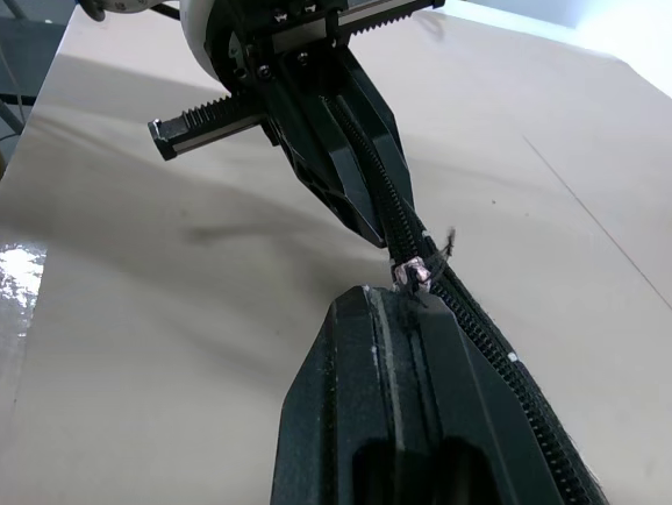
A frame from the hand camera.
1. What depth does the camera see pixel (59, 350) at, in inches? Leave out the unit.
6.7
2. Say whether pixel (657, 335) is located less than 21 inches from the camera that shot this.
Yes.
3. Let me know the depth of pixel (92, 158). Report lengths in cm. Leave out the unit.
24.9
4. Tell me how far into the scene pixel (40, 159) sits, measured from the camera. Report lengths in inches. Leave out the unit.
9.4
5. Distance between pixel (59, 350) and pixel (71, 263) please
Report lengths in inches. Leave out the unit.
1.7
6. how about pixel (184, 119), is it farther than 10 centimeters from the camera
Yes.
